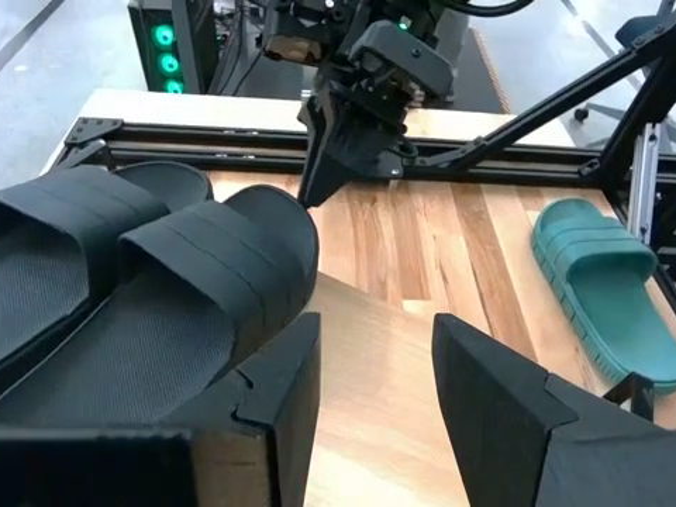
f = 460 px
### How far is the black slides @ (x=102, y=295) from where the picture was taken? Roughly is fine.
approx. 27 centimeters

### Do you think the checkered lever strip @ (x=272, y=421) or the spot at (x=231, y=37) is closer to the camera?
I don't see the checkered lever strip anywhere in the frame.

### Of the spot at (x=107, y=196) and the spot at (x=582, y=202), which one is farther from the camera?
the spot at (x=582, y=202)

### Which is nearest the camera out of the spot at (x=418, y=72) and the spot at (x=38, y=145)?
the spot at (x=418, y=72)

